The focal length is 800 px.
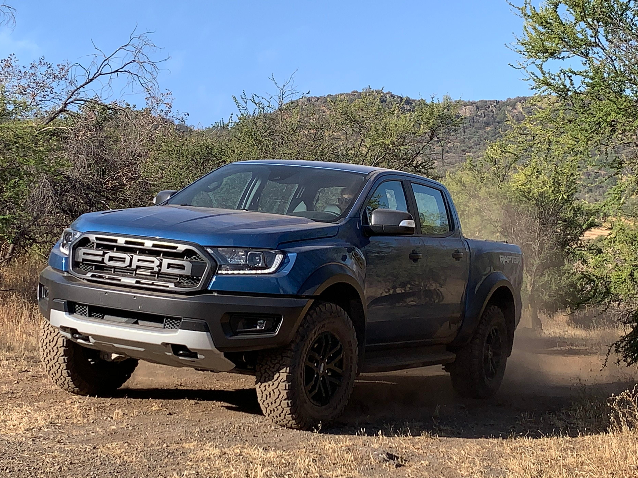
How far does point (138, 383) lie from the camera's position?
7.31m

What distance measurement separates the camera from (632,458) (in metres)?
5.33

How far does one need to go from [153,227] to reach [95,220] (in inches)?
22.5

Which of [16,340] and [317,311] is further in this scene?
[16,340]

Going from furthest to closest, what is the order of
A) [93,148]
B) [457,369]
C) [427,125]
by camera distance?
[427,125]
[93,148]
[457,369]

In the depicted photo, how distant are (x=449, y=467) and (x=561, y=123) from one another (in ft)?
31.7

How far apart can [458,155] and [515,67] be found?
42.7 m

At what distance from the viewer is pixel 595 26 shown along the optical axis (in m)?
13.1

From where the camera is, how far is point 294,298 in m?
5.45

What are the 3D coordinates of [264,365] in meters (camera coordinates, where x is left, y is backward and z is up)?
(0.38, -5.60, -0.88)

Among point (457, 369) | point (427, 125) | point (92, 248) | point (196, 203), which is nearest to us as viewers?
point (92, 248)

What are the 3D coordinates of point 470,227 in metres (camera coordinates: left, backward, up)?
(-4.56, -24.25, 0.35)

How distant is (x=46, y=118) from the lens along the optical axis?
1419cm

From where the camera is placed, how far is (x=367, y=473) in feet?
15.7

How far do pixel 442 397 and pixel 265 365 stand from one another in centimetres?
344

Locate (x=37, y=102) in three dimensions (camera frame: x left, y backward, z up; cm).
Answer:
(500, -1425, 243)

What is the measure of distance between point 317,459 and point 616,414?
13.1 feet

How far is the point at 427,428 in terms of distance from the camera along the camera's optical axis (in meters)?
6.49

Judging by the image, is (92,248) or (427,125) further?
(427,125)

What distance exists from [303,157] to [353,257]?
1416 centimetres

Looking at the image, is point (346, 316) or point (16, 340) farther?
point (16, 340)

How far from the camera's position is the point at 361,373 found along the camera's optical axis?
342 inches

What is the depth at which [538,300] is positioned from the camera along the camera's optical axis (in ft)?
72.3
